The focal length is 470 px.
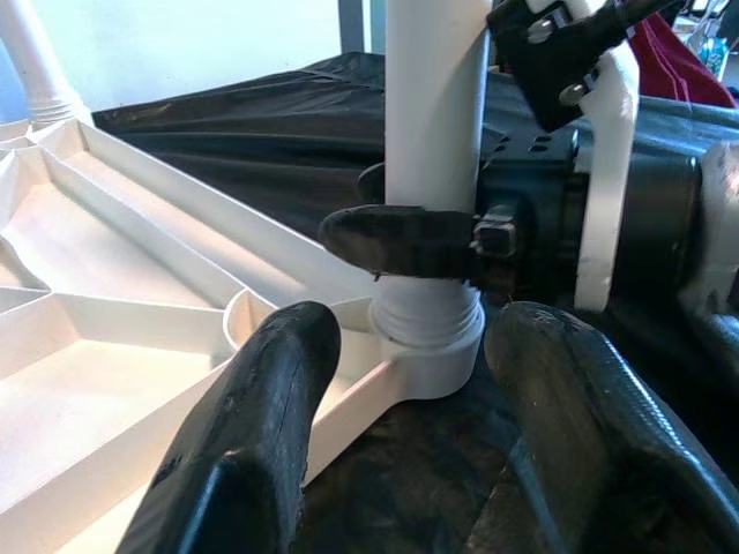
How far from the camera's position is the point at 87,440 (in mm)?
191

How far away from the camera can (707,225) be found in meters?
0.140

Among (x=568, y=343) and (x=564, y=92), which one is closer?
(x=568, y=343)

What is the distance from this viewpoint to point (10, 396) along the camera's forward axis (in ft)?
0.681

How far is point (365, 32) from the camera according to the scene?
33.33 inches

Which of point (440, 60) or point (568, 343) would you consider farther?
point (440, 60)

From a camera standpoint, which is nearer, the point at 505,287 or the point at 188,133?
the point at 505,287

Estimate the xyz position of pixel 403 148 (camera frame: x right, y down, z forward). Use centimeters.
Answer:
(1.0, -4.4, 16.6)

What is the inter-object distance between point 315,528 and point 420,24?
0.170 metres

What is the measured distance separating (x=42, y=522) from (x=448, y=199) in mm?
165

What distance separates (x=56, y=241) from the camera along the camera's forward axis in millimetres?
306

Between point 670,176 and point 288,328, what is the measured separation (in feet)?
0.429

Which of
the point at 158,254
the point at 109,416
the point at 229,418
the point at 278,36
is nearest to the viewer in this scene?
the point at 229,418

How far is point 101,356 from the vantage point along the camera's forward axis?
0.731 ft

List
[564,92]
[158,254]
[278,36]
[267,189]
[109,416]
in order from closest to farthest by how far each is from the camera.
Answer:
1. [564,92]
2. [109,416]
3. [158,254]
4. [267,189]
5. [278,36]

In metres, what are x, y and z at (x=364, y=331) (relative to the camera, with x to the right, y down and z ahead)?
(-0.005, 0.026, 0.207)

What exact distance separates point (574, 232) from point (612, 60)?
1.98 inches

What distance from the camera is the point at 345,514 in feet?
0.555

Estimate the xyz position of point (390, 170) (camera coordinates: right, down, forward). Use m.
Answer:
(0.006, -0.038, 0.176)

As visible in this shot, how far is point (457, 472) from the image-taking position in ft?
0.592

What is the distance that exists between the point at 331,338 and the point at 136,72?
605 millimetres

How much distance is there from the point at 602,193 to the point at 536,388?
0.087m

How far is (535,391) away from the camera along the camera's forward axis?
8.0 cm
